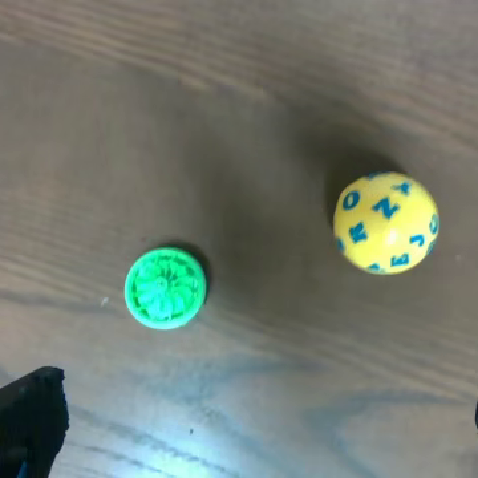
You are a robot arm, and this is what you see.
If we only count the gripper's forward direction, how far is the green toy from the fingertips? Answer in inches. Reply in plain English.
6.6 inches in the pointing direction.

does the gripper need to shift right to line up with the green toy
No

